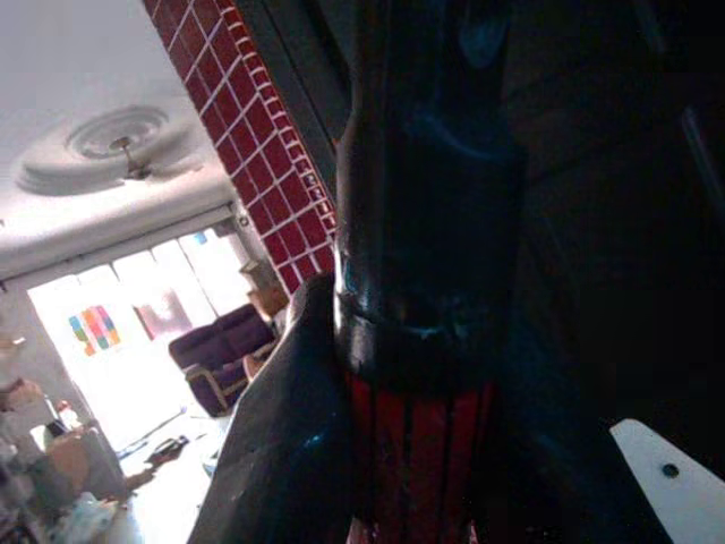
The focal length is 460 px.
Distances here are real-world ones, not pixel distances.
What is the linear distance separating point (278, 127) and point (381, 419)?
1.869 feet

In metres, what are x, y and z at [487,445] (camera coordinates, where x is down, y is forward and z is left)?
(0.023, 0.061, -0.016)

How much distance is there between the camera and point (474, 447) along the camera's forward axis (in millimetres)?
61

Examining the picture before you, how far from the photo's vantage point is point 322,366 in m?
0.06

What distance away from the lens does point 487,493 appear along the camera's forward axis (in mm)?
62

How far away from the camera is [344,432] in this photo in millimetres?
60

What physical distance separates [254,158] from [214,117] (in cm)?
8.5

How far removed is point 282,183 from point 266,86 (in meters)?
0.12

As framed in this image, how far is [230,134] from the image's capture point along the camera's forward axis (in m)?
0.62

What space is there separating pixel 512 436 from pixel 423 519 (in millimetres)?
20

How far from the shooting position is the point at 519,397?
0.06m

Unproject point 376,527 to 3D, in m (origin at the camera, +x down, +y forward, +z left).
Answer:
(0.038, 0.068, -0.001)

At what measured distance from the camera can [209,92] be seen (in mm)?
624

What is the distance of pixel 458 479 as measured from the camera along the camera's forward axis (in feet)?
0.20

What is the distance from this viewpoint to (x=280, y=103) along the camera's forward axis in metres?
0.57

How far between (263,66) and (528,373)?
59.9 centimetres

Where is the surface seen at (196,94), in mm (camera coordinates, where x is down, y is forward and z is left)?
(-243, 637, 236)
